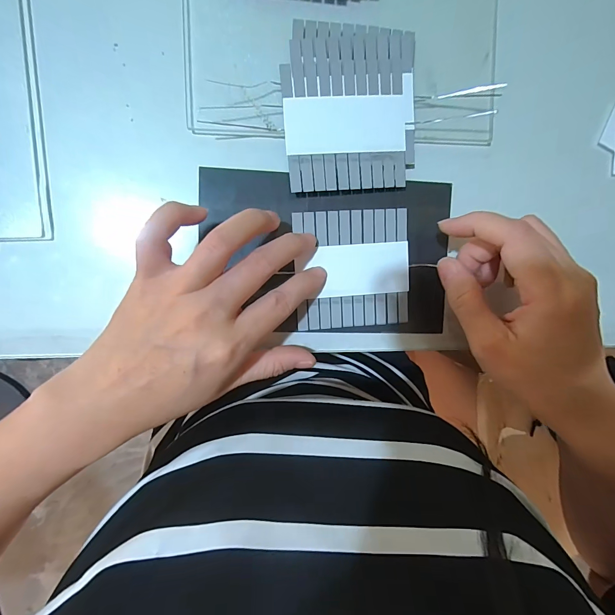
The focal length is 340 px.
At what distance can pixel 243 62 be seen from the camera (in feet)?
0.703

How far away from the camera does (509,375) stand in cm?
19.0

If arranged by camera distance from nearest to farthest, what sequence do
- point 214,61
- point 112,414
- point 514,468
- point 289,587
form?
1. point 289,587
2. point 112,414
3. point 214,61
4. point 514,468

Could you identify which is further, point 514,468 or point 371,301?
point 514,468

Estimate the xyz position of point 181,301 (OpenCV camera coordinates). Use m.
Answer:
(-0.066, -0.003, 0.176)

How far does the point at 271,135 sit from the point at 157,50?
85 mm

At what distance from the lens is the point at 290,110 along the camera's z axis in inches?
8.42

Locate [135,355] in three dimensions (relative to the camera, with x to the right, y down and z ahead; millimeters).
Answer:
(-91, 25, 178)

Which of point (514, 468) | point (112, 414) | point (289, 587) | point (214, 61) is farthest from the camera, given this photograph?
point (514, 468)

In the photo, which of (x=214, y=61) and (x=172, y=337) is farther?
(x=214, y=61)

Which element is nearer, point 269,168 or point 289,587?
point 289,587

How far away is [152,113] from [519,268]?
0.769 ft

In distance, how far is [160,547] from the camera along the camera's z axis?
162 mm

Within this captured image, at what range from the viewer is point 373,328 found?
0.239m

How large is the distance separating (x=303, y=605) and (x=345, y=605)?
0.064 feet

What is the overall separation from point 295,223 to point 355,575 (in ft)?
0.654

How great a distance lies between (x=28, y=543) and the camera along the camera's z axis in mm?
348

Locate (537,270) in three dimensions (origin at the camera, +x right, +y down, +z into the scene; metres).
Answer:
(0.116, -0.019, 0.171)

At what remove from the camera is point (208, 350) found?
0.174 meters

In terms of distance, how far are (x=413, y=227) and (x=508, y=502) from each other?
18.3 cm

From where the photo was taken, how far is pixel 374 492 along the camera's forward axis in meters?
0.196

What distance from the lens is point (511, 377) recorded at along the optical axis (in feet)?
0.623
